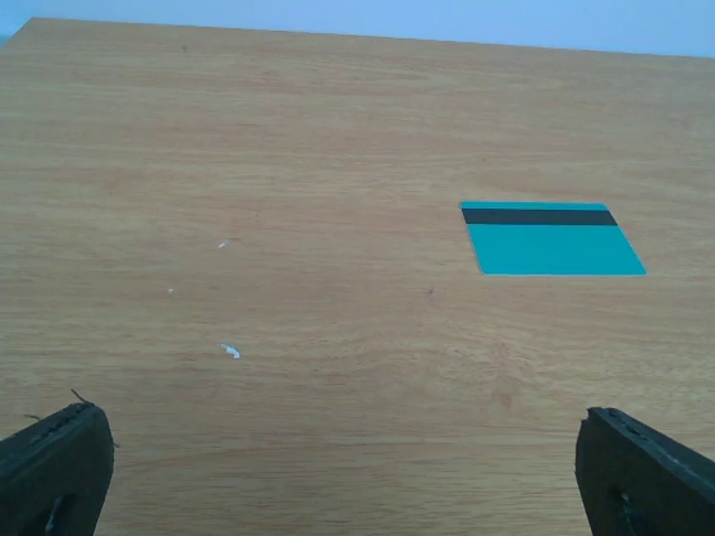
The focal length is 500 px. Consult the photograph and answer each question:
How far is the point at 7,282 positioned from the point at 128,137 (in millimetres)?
117

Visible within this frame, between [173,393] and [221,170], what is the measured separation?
137 millimetres

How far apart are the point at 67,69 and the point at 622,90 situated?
40.9 cm

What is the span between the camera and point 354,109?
0.34m

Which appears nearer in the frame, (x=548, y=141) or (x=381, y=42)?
(x=548, y=141)

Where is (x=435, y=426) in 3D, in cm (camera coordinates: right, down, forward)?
(2.9, 5.9, 18.9)

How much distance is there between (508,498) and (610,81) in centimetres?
35.1

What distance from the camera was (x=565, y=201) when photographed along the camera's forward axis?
0.29 metres

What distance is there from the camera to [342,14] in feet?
1.31

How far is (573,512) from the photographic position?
17.2 centimetres

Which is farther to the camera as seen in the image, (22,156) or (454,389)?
(22,156)

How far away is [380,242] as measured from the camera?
0.827 ft

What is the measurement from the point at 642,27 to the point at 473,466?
41.1cm

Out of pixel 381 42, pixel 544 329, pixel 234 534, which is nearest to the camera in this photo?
pixel 234 534

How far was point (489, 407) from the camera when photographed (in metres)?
0.20

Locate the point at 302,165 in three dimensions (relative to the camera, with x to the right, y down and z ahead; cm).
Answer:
(-3.2, -5.9, 28.9)

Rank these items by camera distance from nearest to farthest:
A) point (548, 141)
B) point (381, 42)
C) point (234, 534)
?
point (234, 534) < point (548, 141) < point (381, 42)

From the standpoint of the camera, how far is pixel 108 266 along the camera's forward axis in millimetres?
226

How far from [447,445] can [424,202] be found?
0.14 m

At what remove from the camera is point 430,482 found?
0.573ft

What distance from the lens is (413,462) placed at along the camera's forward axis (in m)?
0.18

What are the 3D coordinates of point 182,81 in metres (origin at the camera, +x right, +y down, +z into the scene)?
(-0.122, -0.130, 0.341)

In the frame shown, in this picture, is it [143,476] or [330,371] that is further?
[330,371]
